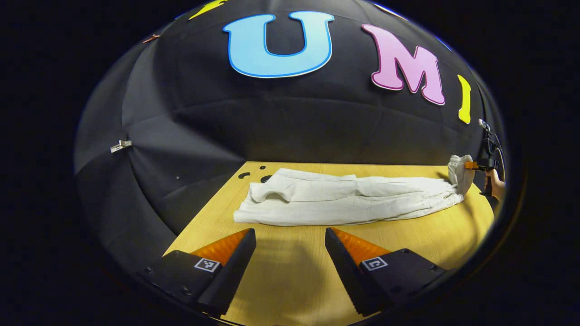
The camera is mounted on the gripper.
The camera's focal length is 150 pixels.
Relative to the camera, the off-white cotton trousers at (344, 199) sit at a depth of 13 inches.
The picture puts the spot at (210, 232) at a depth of 9 inches.
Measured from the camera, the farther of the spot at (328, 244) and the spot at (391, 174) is the spot at (391, 174).
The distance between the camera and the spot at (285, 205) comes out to 13 inches.
